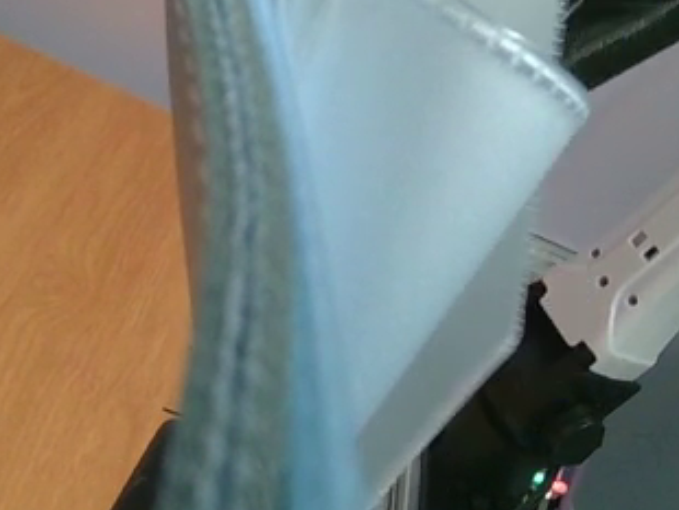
**Depth estimate for the spot at (x=36, y=9), please.**
29.9 inches

**Depth estimate for the spot at (x=666, y=318), please.**
19.0 inches

**Depth estimate for the spot at (x=150, y=147), please.**
27.9 inches

**Depth estimate for the spot at (x=592, y=143), please.**
31.4 inches

**Depth estimate for the spot at (x=9, y=20), please.**
30.2 inches

**Depth estimate for the spot at (x=645, y=108), please.**
30.3 inches

